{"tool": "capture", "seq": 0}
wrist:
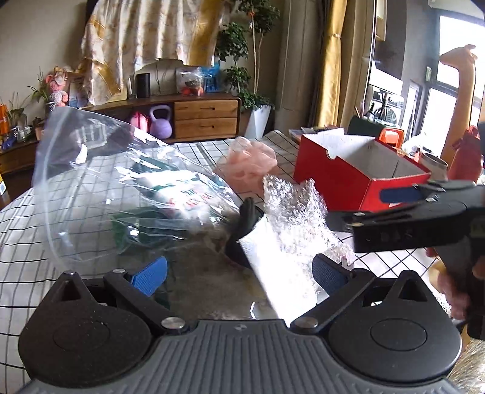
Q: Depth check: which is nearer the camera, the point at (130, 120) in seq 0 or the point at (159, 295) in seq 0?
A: The point at (159, 295) in seq 0
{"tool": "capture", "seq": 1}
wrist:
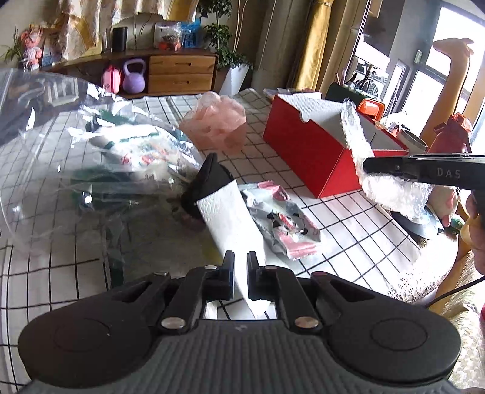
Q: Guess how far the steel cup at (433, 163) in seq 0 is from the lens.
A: 0.383 m
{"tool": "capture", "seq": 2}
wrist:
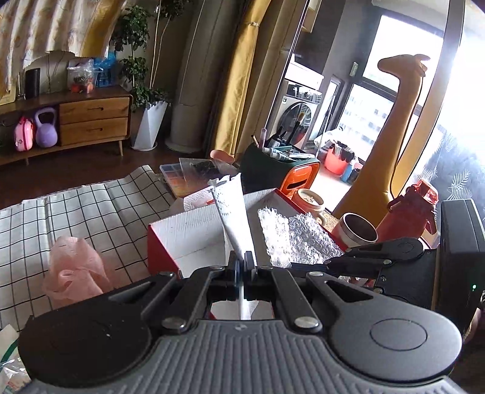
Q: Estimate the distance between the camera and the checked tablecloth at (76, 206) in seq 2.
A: 0.393 m
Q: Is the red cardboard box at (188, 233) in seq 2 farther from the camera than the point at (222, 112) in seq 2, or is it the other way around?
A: The point at (222, 112) in seq 2
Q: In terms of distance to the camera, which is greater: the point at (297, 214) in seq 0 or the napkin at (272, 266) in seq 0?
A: The point at (297, 214) in seq 0
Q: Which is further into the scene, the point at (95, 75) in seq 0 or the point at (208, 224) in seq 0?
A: The point at (95, 75) in seq 0
